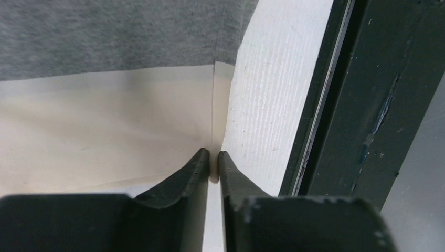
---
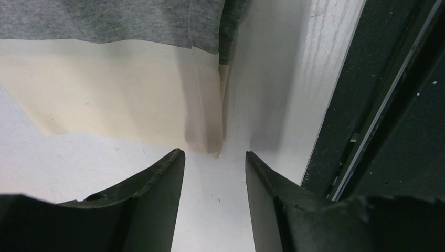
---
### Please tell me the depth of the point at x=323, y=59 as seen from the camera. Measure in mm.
approximately 108 mm

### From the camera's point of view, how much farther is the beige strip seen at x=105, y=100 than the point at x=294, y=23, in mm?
approximately 52 mm

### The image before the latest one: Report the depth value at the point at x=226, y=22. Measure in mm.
approximately 140 mm

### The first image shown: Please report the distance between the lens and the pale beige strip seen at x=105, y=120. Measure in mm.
approximately 141 mm

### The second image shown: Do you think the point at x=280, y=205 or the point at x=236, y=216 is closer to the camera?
the point at x=280, y=205

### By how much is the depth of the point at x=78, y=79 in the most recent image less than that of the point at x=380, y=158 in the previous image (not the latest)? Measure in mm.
104 mm

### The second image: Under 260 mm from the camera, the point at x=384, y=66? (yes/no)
yes

